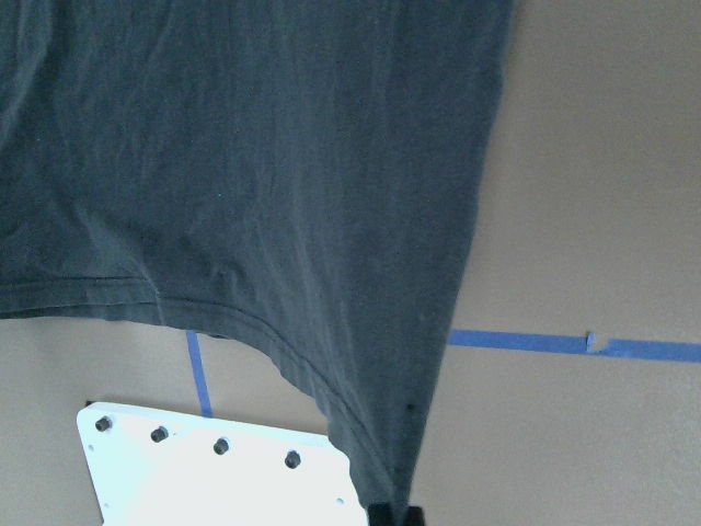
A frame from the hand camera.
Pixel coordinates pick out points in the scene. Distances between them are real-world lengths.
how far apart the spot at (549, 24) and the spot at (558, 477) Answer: 241 millimetres
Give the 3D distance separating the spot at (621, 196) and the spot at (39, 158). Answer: 375 millimetres
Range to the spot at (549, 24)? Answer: 232 millimetres
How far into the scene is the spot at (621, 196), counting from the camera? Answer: 239 millimetres
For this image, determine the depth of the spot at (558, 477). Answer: 289 millimetres
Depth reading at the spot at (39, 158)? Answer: 363 millimetres
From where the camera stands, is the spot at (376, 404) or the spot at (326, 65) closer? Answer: The spot at (376, 404)
